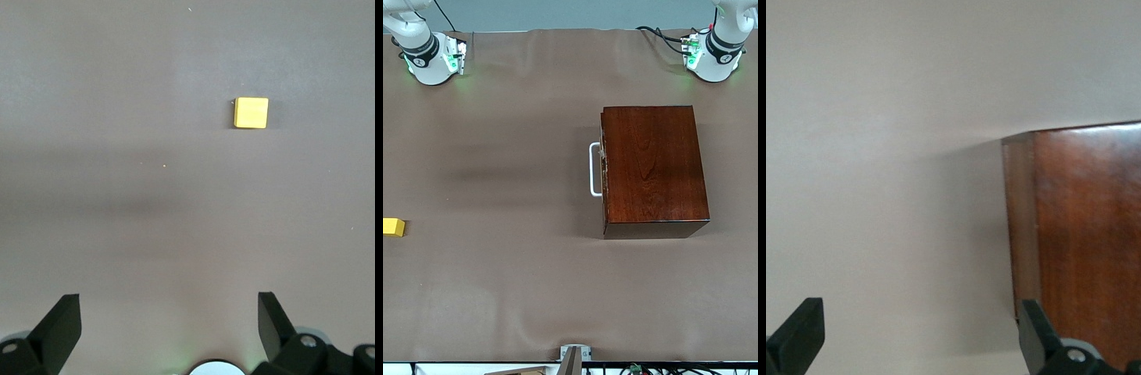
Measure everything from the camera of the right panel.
**Question:** Which way, and how far, should the hand shift sideways to be centered on the box at (x=1120, y=266)? No need to be exact.
**Answer:** 9 inches to the right

**Question:** How far into the scene is the box at (x=1120, y=266), counting from the camera? No need to be exact.
**Answer:** 16 inches

